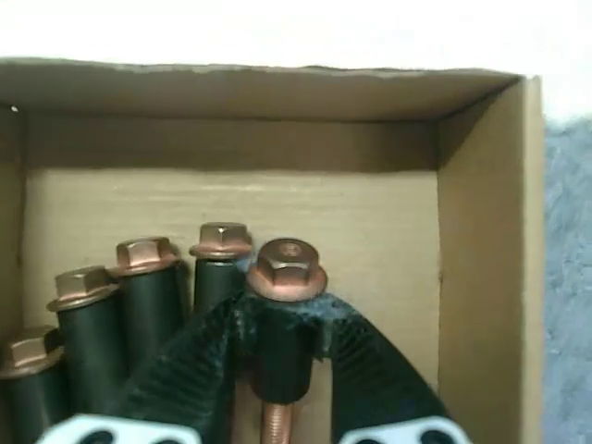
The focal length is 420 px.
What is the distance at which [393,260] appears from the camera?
14.9 cm

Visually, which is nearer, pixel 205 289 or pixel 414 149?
pixel 205 289

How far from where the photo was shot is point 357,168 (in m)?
0.15

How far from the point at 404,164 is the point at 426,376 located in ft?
0.25

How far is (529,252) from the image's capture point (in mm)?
99

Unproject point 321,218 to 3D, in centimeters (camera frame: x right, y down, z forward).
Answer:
(0.5, -0.1, 14.8)

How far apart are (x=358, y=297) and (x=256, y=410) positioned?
0.05m

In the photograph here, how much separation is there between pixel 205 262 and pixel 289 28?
87 mm

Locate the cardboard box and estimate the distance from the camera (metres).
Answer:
(481,232), 0.118 metres

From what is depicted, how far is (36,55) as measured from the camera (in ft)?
0.31

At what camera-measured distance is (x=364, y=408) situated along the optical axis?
0.08 meters

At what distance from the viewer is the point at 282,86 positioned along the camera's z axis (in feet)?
0.36

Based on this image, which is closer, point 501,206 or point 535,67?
point 501,206

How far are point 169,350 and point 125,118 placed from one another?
0.284 ft

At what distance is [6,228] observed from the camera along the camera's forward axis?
126 mm

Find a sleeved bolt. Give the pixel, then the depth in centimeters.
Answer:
[288,268], 10.6 centimeters

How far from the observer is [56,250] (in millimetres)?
143

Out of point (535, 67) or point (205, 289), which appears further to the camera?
point (535, 67)

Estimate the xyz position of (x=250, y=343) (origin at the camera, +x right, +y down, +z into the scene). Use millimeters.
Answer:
(-15, 32, 111)
